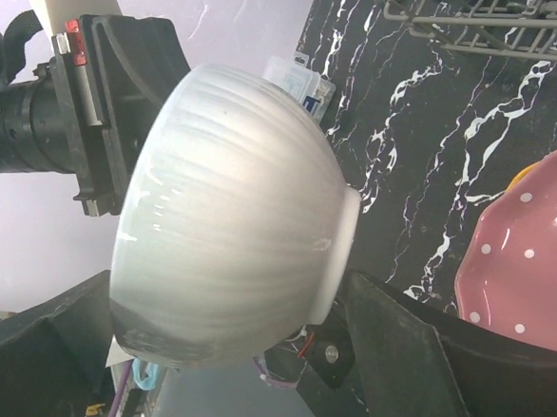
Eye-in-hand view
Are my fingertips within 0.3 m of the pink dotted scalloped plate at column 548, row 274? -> yes
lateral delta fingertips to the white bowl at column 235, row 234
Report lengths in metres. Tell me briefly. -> About 0.001 m to the right, I think.
